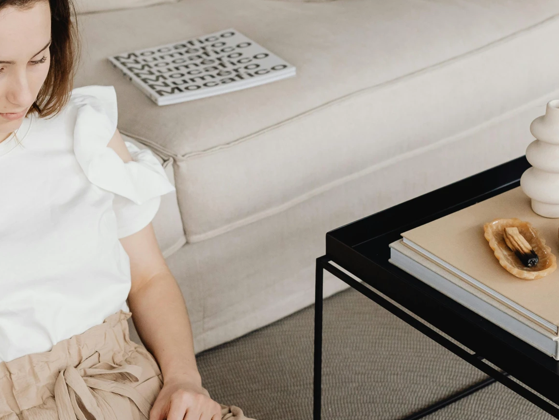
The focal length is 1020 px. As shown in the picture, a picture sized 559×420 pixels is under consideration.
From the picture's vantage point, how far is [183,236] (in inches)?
67.8

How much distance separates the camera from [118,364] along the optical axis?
136cm

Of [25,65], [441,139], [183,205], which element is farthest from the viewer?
[441,139]

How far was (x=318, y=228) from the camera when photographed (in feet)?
6.31

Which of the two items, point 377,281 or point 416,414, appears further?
point 416,414

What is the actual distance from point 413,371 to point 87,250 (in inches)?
31.5

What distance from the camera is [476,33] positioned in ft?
6.68

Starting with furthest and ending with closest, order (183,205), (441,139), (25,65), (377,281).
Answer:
(441,139), (183,205), (377,281), (25,65)

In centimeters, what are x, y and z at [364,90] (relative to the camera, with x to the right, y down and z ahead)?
(15, -22, 188)

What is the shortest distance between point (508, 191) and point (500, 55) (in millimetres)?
607

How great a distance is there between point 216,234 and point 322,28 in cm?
52

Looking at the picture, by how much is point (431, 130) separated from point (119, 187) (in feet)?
2.68

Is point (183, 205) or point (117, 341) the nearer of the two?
point (117, 341)

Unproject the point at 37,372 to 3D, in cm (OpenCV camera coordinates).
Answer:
(-31, 21, 128)

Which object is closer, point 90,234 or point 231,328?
point 90,234

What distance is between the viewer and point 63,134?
4.32ft

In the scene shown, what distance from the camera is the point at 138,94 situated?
1833 mm

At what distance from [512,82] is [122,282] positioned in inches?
40.5

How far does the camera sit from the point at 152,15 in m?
2.16

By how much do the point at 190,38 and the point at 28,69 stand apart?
3.04ft

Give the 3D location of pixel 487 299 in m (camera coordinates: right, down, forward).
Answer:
(0.25, 0.11, 1.25)

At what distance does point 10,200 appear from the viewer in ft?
4.11

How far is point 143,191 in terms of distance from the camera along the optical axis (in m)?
1.38
